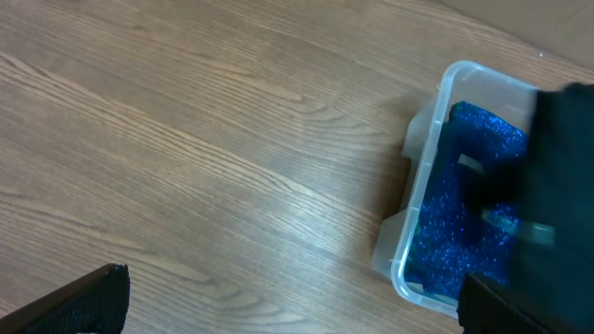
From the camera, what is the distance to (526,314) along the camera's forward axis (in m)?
0.069

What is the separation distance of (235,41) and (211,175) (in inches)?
8.25

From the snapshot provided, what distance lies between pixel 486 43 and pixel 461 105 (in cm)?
22.7

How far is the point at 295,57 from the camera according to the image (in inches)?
20.58

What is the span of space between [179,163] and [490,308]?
443 mm

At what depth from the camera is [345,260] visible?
466mm

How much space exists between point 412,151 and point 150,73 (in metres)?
0.392

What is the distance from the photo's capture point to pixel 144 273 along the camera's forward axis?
1.432 feet

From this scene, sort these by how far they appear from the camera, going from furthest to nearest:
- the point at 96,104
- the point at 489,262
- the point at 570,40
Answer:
the point at 570,40 → the point at 96,104 → the point at 489,262

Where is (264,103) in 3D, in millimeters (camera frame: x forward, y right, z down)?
(502, -47, -94)

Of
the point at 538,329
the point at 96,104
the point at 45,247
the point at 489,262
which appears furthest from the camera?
the point at 96,104

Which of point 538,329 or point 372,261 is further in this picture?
point 372,261

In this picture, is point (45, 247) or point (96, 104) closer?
point (45, 247)

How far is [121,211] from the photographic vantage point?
1.474ft

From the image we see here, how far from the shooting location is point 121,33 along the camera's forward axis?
50.2 cm

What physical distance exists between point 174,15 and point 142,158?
0.744 feet

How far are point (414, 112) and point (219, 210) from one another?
0.324 meters

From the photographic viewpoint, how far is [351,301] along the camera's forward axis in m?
0.456

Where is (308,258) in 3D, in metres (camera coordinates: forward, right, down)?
(0.462, 0.015, 0.122)

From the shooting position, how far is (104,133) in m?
0.469

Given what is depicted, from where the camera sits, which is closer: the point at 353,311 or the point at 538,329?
the point at 538,329

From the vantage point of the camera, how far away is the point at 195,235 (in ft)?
1.485

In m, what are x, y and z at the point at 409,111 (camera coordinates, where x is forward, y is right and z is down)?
(0.524, 0.171, -0.085)
